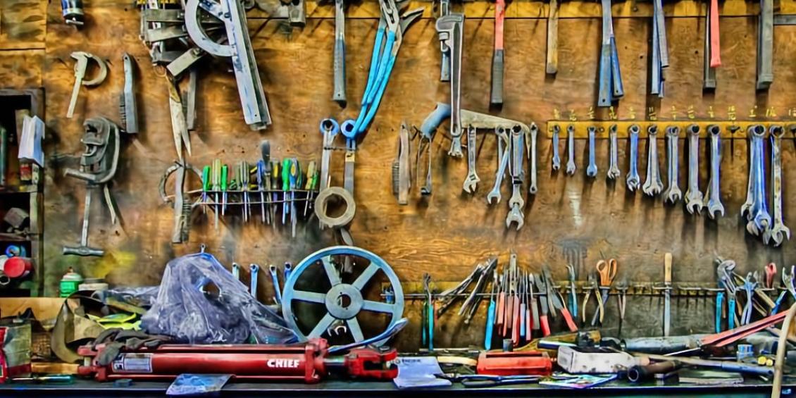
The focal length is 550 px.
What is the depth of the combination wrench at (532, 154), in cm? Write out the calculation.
Edges: (533, 122), (532, 194)
Actual size across the line of sight: about 29.4 cm
Apparent size = sqrt((533 - 532)^2 + (194 - 122)^2) = 72 px
Depth = focal length * actual size / apparent size = 550 * 29.4 / 72 = 224.6 cm
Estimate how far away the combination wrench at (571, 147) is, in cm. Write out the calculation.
Edges: (571, 125), (570, 175)
Actual size across the line of sight: about 20.3 cm
Apparent size = sqrt((571 - 570)^2 + (175 - 125)^2) = 50 px
Depth = focal length * actual size / apparent size = 550 * 20.3 / 50 = 223.3 cm
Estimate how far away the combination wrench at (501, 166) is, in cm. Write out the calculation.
Edges: (503, 128), (492, 203)
Actual size across the line of sight: about 30.8 cm
Apparent size = sqrt((503 - 492)^2 + (203 - 128)^2) = 76 px
Depth = focal length * actual size / apparent size = 550 * 30.8 / 76 = 222.9 cm
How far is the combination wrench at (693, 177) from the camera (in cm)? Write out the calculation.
Edges: (693, 124), (693, 214)
Actual size across the line of sight: about 35.9 cm
Apparent size = 214 - 124 = 90 px
Depth = focal length * actual size / apparent size = 550 * 35.9 / 90 = 219.4 cm
